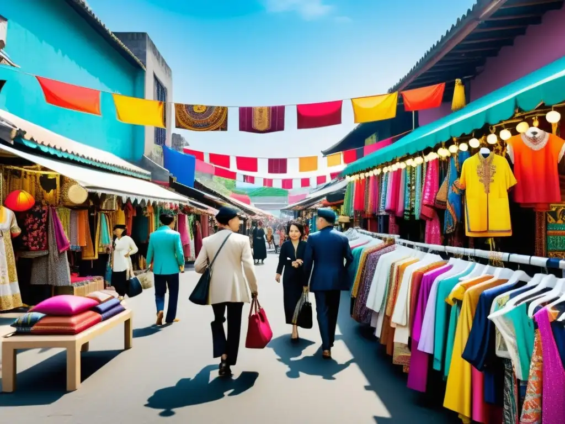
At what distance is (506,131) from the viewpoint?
420 centimetres

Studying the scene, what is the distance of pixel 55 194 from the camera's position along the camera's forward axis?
23.2 feet

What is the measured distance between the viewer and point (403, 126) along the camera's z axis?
1371 cm

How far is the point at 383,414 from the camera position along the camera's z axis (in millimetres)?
3312

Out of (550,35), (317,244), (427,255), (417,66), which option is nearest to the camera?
(427,255)

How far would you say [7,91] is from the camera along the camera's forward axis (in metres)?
8.73

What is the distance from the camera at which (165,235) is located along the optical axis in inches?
249

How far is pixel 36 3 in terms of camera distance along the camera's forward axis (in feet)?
31.7

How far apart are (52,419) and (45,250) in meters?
4.30

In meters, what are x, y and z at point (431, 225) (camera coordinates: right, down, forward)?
(2.02, 0.18, 5.54)

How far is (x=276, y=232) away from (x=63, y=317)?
4396cm

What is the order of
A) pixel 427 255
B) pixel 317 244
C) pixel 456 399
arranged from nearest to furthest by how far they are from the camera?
pixel 456 399, pixel 427 255, pixel 317 244

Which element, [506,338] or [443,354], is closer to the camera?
[506,338]

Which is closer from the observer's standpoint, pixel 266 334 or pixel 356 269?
pixel 266 334

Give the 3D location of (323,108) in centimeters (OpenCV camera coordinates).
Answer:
(90, -229, 906)

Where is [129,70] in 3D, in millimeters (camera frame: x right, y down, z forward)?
(-5779, -5321, 15422)

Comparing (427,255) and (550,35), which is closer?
(427,255)

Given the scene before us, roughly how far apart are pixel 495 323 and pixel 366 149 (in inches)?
462

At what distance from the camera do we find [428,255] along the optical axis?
4.14m

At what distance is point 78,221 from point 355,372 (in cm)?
582

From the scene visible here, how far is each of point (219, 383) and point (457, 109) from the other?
6288 millimetres

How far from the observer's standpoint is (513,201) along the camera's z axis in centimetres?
473

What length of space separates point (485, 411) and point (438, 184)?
10.4ft
